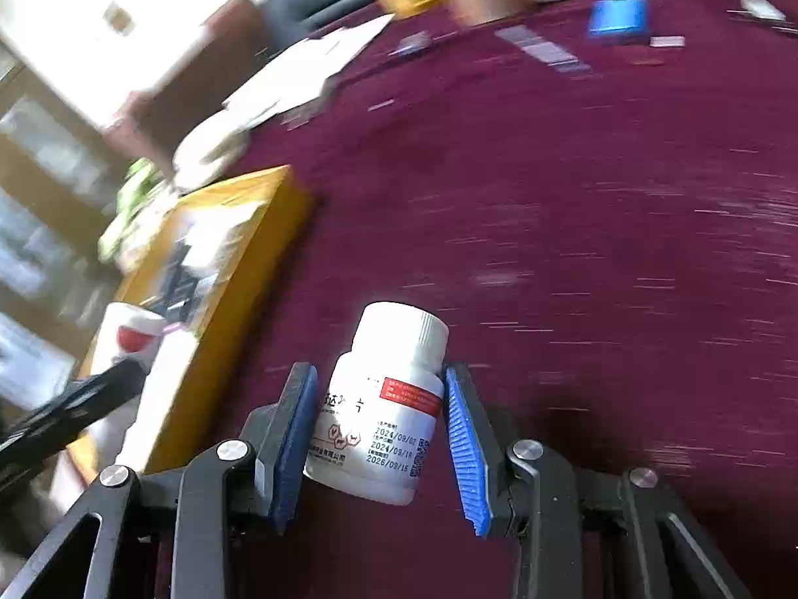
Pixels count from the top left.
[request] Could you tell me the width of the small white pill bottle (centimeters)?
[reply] For the small white pill bottle, the width is 3.0 centimetres.
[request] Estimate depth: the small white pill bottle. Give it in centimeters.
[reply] From the lens, the small white pill bottle is about 9.4 centimetres away.
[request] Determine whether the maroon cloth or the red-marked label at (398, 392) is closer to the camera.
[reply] In the depth comparison of the maroon cloth and the red-marked label at (398, 392), the closer one is the red-marked label.
